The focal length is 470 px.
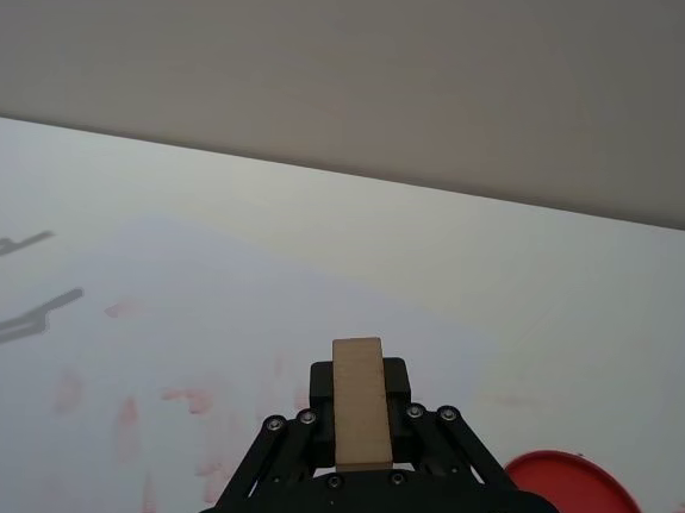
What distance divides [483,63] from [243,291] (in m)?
0.23

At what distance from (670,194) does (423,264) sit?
185 millimetres

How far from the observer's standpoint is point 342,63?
0.36m

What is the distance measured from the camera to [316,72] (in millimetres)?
371

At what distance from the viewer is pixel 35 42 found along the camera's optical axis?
18.15 inches

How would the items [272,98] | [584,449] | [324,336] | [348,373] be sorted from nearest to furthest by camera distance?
[348,373]
[584,449]
[324,336]
[272,98]

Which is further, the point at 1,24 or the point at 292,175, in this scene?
the point at 1,24

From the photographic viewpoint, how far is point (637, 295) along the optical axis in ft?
0.99

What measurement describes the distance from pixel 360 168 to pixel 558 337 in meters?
0.22

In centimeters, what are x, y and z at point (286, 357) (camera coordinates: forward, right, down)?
(27.9, -3.3, 6.0)

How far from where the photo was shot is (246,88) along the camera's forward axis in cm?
40.6

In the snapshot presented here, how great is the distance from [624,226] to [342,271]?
8.40 inches

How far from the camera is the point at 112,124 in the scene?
0.50 m

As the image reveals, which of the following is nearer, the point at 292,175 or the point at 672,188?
the point at 672,188

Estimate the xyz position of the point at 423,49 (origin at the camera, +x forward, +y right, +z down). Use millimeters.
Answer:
(329, 57, -146)

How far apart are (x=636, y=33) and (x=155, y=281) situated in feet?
1.14

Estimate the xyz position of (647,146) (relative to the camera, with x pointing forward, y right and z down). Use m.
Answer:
(0.317, 0.208, -0.075)

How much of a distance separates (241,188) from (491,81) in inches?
8.71

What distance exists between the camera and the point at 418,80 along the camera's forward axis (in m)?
0.34

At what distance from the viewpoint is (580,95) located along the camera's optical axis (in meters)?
0.31

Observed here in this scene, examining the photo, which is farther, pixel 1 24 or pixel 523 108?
pixel 1 24

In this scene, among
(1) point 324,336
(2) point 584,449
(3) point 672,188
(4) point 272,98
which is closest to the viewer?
(2) point 584,449

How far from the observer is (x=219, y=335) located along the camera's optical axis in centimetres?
29.2
